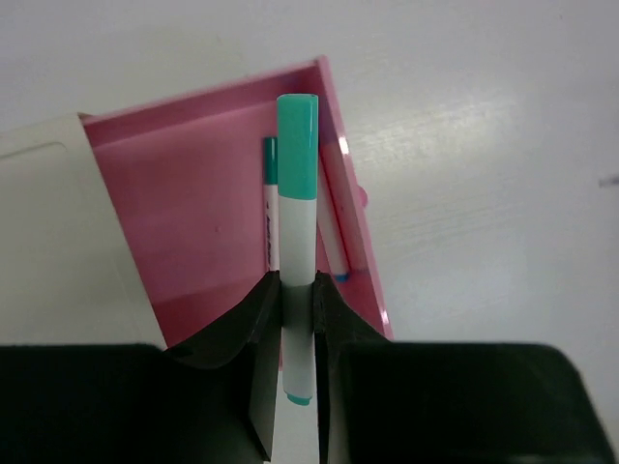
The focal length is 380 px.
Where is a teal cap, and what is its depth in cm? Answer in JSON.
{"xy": [297, 108], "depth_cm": 11.1}
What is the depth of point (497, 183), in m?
0.345
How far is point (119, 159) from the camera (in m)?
0.238
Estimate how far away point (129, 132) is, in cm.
22.3
